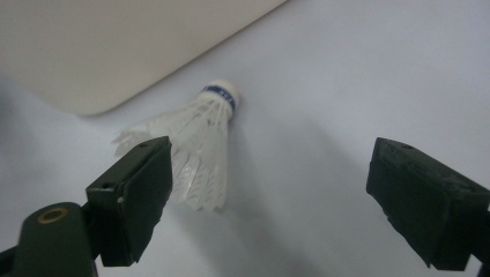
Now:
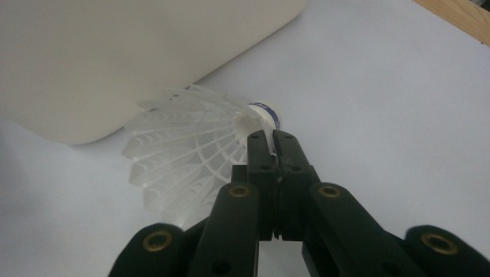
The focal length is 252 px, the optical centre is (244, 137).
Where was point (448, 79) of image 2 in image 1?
[470, 46]
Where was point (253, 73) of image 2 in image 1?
[259, 46]
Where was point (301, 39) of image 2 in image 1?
[308, 12]
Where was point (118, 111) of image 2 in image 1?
[123, 80]
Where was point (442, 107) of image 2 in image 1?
[461, 76]
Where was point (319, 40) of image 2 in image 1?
[327, 13]
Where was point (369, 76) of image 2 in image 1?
[380, 46]
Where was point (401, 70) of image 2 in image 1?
[416, 40]
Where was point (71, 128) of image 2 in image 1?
[78, 95]
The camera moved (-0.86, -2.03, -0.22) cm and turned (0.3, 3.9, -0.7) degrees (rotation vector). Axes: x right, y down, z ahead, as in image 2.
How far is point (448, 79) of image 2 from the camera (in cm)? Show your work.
In image 1: (470, 46)
Lens distortion: small
With the camera's turn undone = (470, 46) rotated by (-0.3, -3.9, 0.7) degrees = (441, 55)
Disparity in y = 55 − 79 = -24 px
Pixels from centre = 55 − 137 = -82 px
Depth = (focal length × move down − pixels from centre × move ahead) / disparity = (252 × (-2.03) − (-82) × (-0.22)) / (-24) = (-511.56 − 18.04) / (-24) = -529.6 / (-24) = 22.1 cm
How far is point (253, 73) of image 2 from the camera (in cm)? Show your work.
In image 1: (259, 46)
Lens distortion: small
With the camera's turn undone = (259, 46) rotated by (-0.3, -3.9, 0.7) degrees = (243, 48)
Disparity in y = 48 − 73 = -25 px
Pixels from centre = 48 − 137 = -89 px
Depth = (focal length × move down − pixels from centre × move ahead) / disparity = (252 × (-2.03) − (-89) × (-0.22)) / (-25) = (-511.56 − 19.58) / (-25) = -531.14 / (-25) = 21.2 cm
